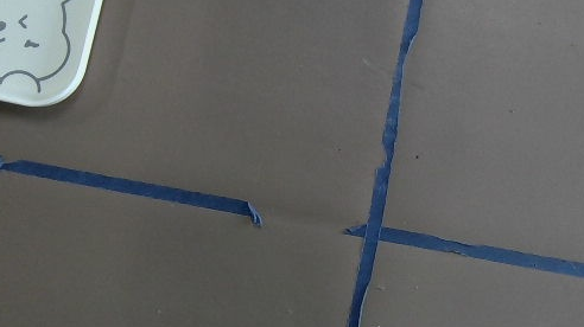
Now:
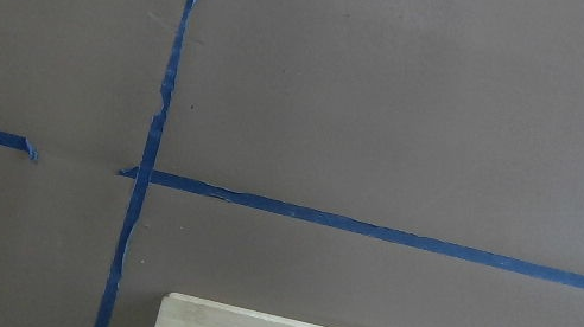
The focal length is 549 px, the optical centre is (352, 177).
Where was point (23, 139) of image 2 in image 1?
[245, 203]
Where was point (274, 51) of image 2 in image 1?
[499, 90]
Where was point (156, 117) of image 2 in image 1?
[380, 170]
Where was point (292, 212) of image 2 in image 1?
[535, 263]
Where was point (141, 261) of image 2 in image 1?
[378, 326]
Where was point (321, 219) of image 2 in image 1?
[567, 269]
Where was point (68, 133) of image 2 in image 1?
[290, 193]
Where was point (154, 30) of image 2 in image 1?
[371, 78]
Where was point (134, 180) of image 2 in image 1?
[363, 239]
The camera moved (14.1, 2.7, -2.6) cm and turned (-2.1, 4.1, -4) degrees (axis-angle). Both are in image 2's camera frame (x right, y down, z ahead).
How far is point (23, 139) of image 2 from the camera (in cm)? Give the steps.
Same point in image 1: (245, 203)
Lens distortion: small
Corrected for the turn = (245, 203) rotated by (2.1, -4.1, 4) degrees = (203, 174)
Shift in x = 203 - 23 = 180 px
Pixels from centre = 203 - 352 = -149 px
Depth = (focal length * move right - pixels from centre * move ahead) / shift = (549 * 14.1 - (-149) * (-2.6)) / 180 = (7740.9 - 387.4) / 180 = 7353.5 / 180 = 40.9 cm
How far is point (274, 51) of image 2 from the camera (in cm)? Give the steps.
Same point in image 1: (499, 90)
Lens distortion: small
Corrected for the turn = (499, 90) rotated by (2.1, -4.1, 4) degrees = (465, 80)
Shift in x = 465 - 274 = 191 px
Pixels from centre = 465 - 352 = 113 px
Depth = (focal length * move right - pixels from centre * move ahead) / shift = (549 * 14.1 - 113 * (-2.6)) / 191 = (7740.9 - (-293.8)) / 191 = 8034.7 / 191 = 42.1 cm
